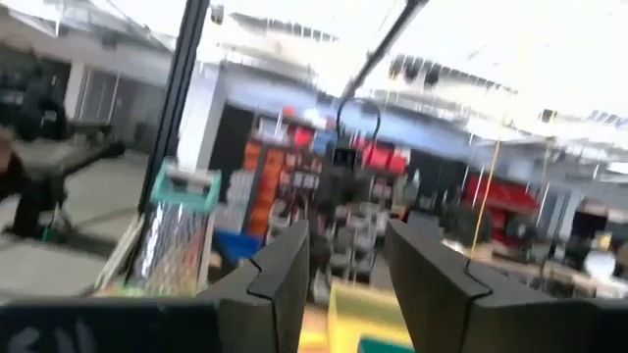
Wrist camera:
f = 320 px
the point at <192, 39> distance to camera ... 0.65 meters
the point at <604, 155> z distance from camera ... 4.59 meters
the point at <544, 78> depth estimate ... 3.37 meters
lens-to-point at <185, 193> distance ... 0.63 meters
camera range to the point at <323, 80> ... 4.04 meters
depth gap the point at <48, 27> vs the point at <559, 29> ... 1.25 meters
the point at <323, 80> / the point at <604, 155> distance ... 4.24 meters
